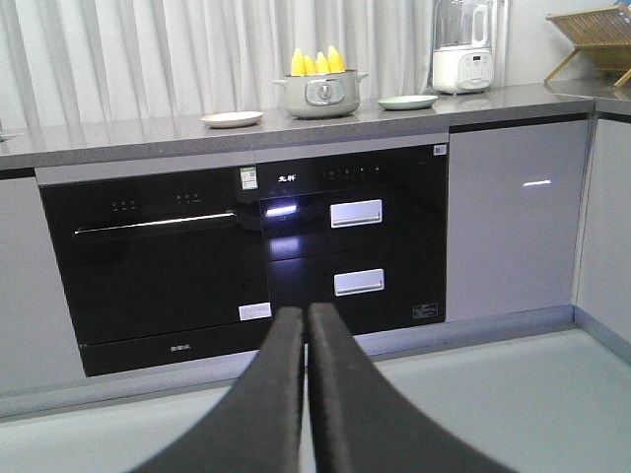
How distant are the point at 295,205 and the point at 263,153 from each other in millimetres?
184

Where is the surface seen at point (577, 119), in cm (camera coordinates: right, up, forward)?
(83.4, 29.9, 149.9)

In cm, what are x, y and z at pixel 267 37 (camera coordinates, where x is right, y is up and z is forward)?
(-13.6, 69.1, 188.5)

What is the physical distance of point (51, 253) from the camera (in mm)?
1376

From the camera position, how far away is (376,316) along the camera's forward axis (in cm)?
163.1

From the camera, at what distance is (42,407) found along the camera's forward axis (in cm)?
153.4

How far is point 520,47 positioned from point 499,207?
87.2 cm

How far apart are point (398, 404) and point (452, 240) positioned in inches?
61.88

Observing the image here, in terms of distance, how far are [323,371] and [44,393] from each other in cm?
171.7

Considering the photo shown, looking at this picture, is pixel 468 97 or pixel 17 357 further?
pixel 468 97

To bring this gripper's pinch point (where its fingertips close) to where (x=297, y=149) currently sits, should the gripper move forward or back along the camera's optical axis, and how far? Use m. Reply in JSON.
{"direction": "forward", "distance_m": 1.283}

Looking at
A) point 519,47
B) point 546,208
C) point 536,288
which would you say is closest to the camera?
point 546,208

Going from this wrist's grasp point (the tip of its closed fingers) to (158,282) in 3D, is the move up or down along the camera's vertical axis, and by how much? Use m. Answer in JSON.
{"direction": "down", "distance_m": 0.162}

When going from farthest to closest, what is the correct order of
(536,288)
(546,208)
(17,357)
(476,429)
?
(536,288)
(546,208)
(17,357)
(476,429)

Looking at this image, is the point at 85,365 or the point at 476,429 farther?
the point at 85,365

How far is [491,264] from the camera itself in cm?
162.9

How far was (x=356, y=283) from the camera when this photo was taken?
157.6 cm

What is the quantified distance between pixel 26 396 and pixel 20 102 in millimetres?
1048

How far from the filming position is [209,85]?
1.92 metres

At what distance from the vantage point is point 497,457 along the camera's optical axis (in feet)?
4.08

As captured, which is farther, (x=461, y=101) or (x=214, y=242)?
(x=461, y=101)

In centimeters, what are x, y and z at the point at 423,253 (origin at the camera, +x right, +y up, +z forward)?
(38.8, -11.7, 158.1)

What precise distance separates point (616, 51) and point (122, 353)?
2.03 metres

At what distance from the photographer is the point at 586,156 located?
154.5 centimetres

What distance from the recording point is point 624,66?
186.8 centimetres

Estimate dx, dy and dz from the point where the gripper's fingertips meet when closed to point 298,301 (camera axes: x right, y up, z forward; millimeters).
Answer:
(-16, -237, 1442)

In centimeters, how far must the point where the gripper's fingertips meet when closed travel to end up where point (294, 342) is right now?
2.5
